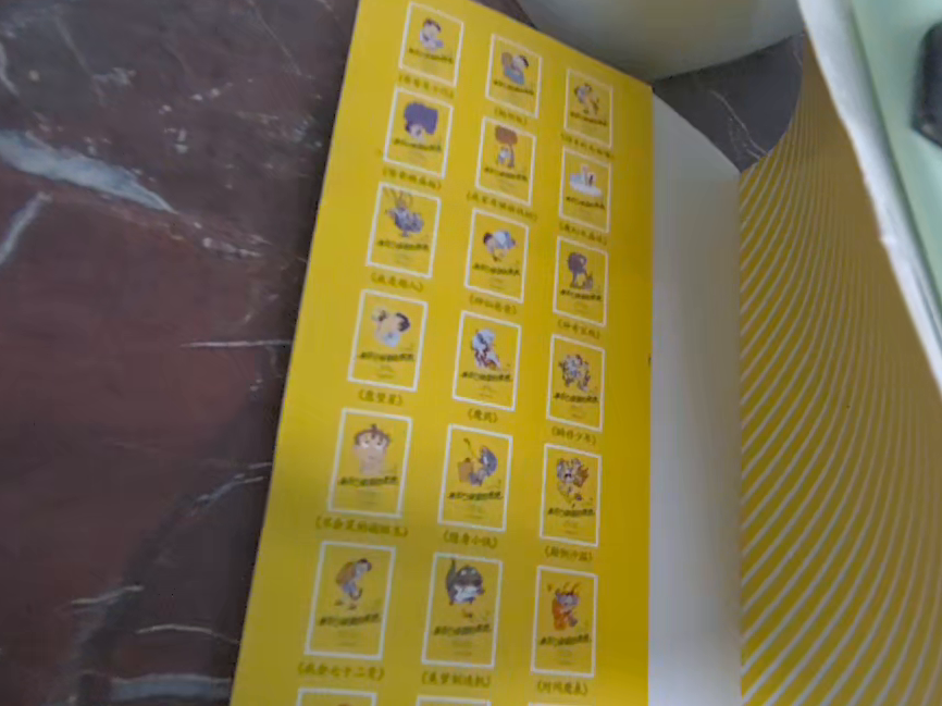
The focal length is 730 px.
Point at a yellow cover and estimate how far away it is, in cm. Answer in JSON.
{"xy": [442, 669], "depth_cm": 15.8}
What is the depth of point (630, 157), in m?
0.223
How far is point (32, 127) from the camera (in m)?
0.156
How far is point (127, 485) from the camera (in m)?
0.150
